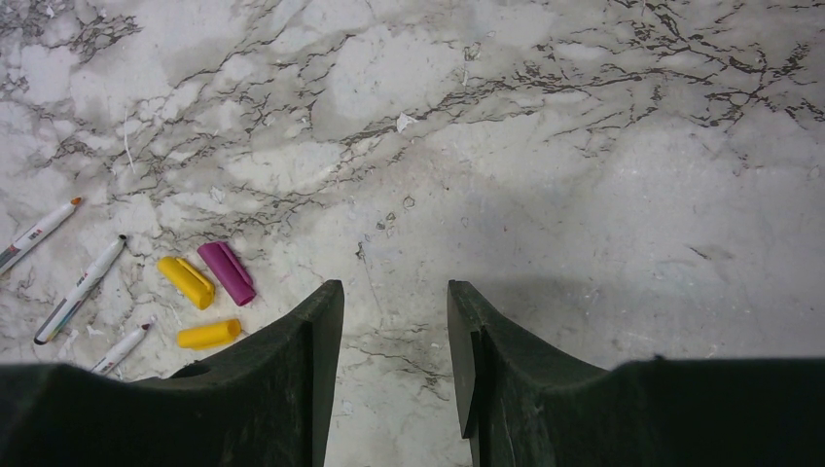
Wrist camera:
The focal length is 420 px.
**Question:** If this image were displayed mirrored, would the magenta cap @ x=216, y=253 show up on the right or left half?
**Answer:** Right

**Question:** With sorted(objs, key=lambda o: -o.x), would the yellow cap @ x=193, y=284 appear before or after a detection at the image's centre column?
**Answer:** After

**Question:** The magenta cap @ x=216, y=253 lands on which side, right or left, if the image is flipped side-to-side?
**Answer:** Right

